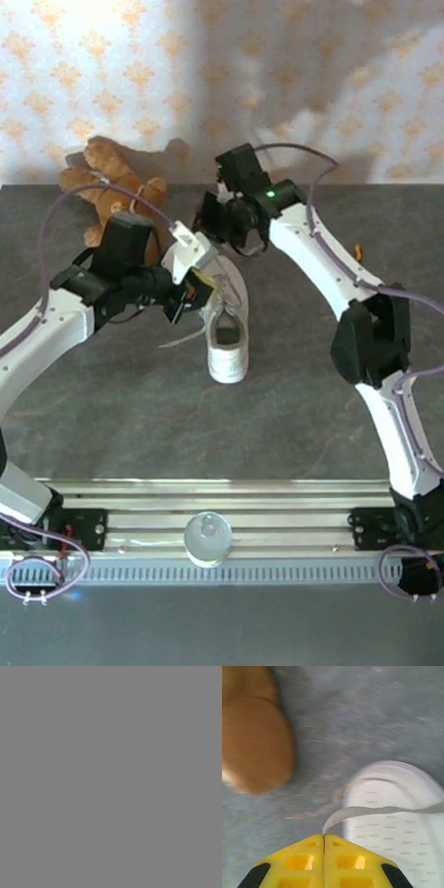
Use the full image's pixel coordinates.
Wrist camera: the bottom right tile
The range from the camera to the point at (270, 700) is 9 inches.
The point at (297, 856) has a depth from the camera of 3 inches.
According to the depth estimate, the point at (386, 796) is 5 inches from the camera.
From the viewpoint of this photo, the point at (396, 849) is 5 inches away.
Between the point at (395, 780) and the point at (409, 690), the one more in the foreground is the point at (395, 780).
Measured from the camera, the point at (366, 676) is 7 inches away.
